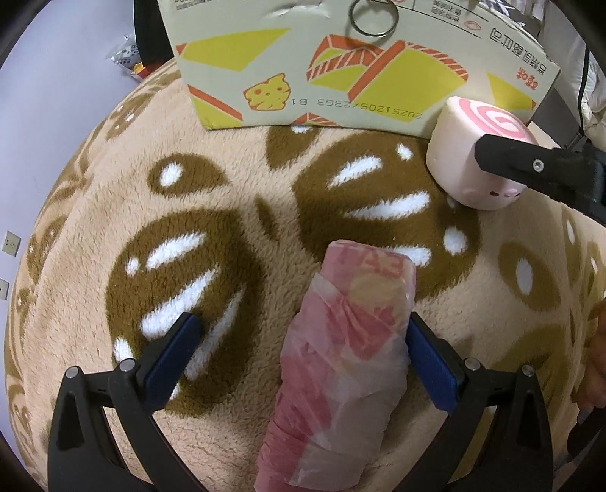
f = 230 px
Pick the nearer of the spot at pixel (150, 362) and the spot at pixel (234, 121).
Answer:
the spot at pixel (150, 362)
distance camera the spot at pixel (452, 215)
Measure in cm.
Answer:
12.1 cm
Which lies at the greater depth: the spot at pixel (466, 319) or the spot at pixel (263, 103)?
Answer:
the spot at pixel (263, 103)
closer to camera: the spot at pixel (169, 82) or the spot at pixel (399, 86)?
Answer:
the spot at pixel (399, 86)
